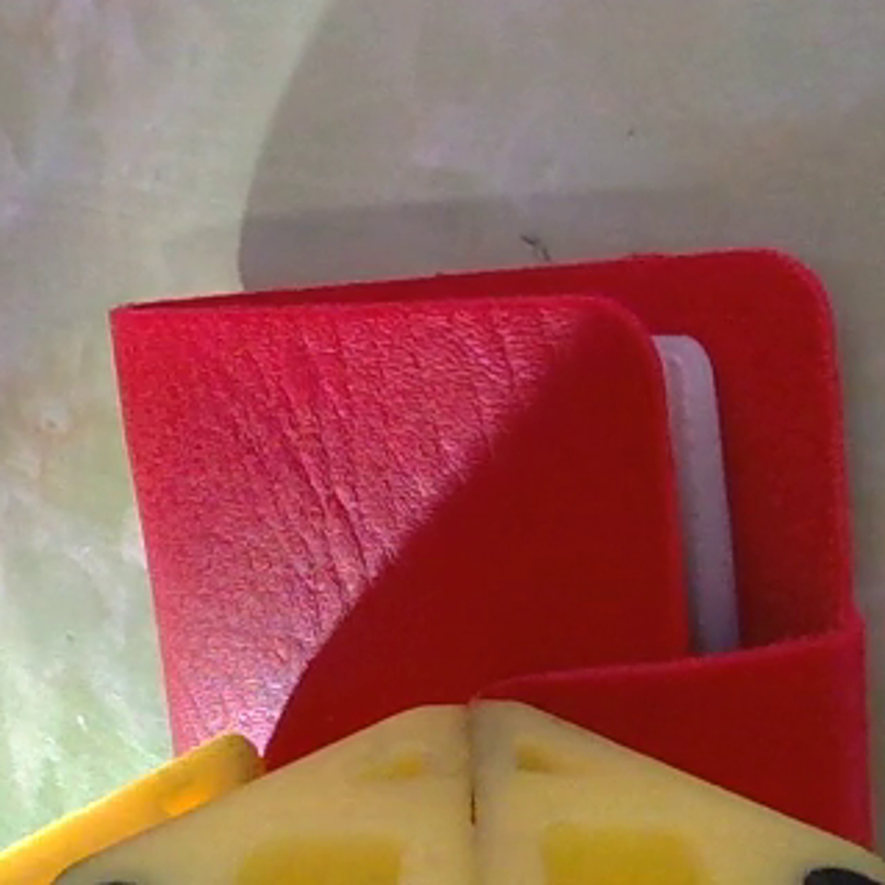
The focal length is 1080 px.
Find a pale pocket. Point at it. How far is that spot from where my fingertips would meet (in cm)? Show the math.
Where the fingertips would meet: at (472, 760), depth: about 9.3 cm
Pale pocket: at (694, 503), depth: about 9.1 cm
Forward = object depth - fingertip depth = 9.1 - 9.3 = -0.2 cm
Right of the fingertips: about 1.9 cm
Down from the fingertips: about -2.2 cm
Straight-line distance = sqrt(forward^2 + right^2 + down^2) = sqrt((-0.2)^2 + 1.9^2 + (-2.2)^2) = 2.9 cm
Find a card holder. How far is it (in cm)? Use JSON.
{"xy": [389, 503], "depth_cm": 10.3}
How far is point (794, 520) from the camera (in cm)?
9.0
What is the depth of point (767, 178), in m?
0.091
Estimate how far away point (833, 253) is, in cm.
8.8
